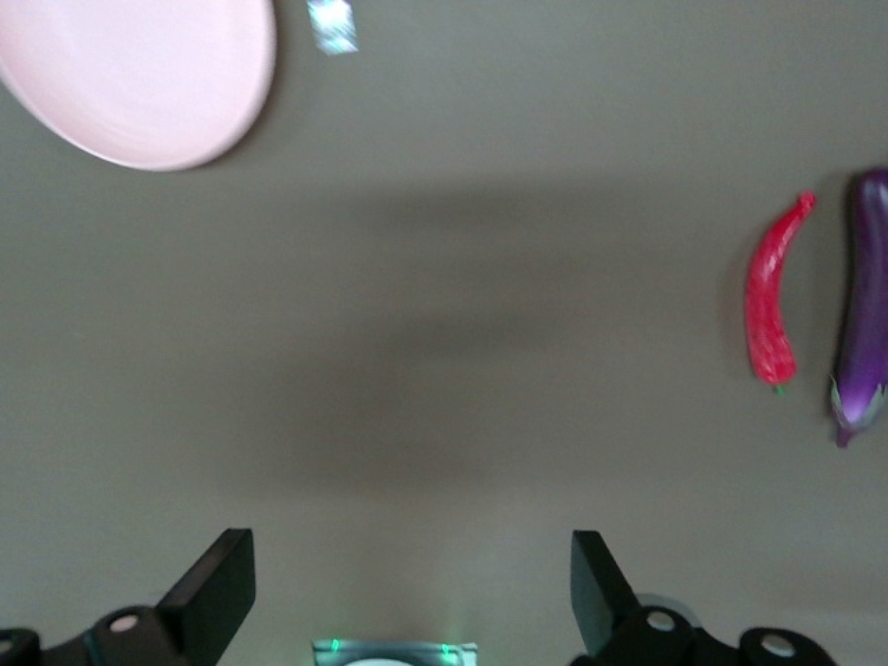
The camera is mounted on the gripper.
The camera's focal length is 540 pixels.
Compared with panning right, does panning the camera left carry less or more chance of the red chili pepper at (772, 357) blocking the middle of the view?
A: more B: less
B
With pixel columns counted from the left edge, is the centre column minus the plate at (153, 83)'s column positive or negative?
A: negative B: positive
B
